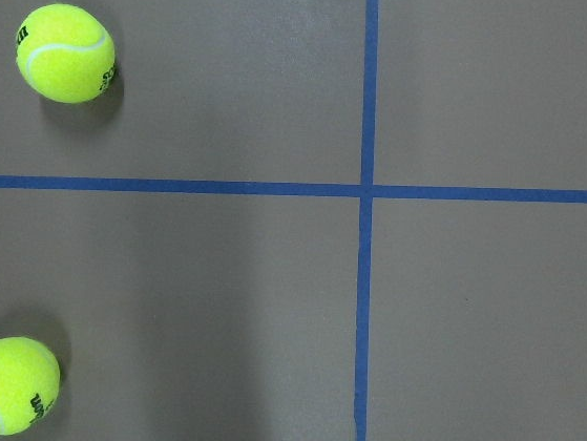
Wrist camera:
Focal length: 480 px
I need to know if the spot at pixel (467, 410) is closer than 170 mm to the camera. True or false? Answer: false
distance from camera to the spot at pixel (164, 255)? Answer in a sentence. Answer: From the lens, the spot at pixel (164, 255) is about 391 mm away.
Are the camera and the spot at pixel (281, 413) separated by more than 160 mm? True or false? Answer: true
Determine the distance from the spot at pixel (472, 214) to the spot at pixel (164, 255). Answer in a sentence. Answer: The vector from the spot at pixel (472, 214) to the spot at pixel (164, 255) has a length of 250 mm.
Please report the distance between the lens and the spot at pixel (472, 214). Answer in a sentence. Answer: Along the camera's viewing axis, the spot at pixel (472, 214) is 390 mm out.
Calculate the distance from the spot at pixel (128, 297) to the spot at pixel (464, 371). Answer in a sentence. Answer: The spot at pixel (128, 297) and the spot at pixel (464, 371) sit about 277 mm from each other.
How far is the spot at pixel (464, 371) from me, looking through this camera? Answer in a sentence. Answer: The distance between the lens and the spot at pixel (464, 371) is 389 mm.
